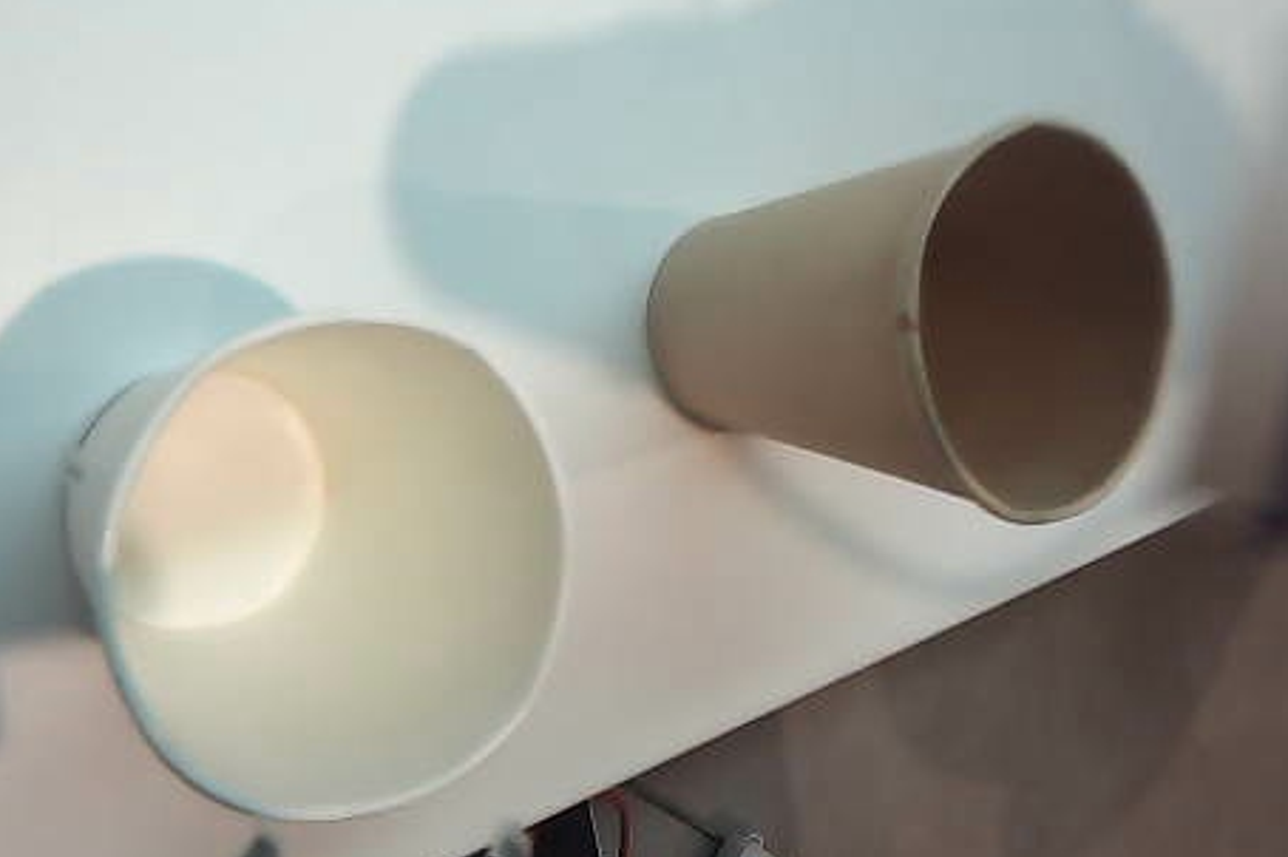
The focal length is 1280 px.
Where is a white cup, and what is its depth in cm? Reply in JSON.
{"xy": [313, 515], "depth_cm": 27.5}
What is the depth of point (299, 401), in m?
0.267
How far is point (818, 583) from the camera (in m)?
0.347
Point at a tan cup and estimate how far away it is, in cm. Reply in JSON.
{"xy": [946, 322], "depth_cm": 30.2}
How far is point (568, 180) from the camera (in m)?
0.302
